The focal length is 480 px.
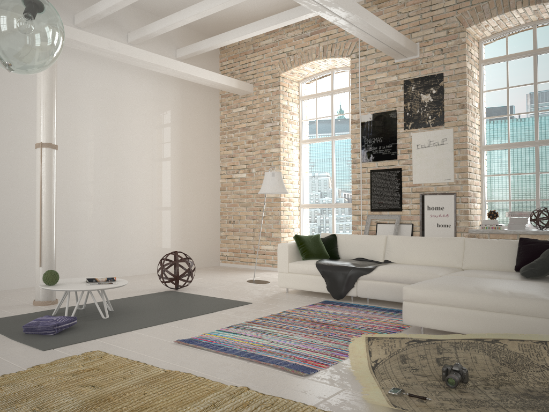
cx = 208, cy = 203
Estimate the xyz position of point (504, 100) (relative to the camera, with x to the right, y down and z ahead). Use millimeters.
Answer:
(4411, -1541, 7120)

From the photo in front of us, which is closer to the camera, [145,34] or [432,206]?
[432,206]

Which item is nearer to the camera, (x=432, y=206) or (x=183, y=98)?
(x=432, y=206)

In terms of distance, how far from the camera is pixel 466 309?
3.91 meters

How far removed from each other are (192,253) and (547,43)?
21.8ft

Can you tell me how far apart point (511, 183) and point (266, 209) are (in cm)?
403

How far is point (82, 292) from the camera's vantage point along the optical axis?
4.85 m

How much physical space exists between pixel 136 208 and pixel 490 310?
592 cm

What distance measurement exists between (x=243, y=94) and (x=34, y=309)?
605 cm

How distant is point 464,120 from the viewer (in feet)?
22.5

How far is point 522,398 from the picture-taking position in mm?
2718

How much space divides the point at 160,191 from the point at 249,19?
368 centimetres

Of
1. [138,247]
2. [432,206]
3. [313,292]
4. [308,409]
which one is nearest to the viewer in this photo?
[308,409]

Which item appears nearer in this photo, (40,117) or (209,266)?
(40,117)

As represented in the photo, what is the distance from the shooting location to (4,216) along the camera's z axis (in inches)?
267

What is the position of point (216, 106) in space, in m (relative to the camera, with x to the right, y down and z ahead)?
(0.17, -2.05, 10.08)

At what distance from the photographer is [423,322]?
13.6ft

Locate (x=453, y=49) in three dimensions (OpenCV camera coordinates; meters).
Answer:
(3.57, -2.24, 6.97)

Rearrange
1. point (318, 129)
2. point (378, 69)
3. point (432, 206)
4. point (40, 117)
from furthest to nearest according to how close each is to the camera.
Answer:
point (318, 129), point (378, 69), point (432, 206), point (40, 117)

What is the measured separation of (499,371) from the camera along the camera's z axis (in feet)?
10.2

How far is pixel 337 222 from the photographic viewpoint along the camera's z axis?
8.97 meters

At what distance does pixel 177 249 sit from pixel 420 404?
680 centimetres

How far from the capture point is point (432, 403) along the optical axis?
2.63 m
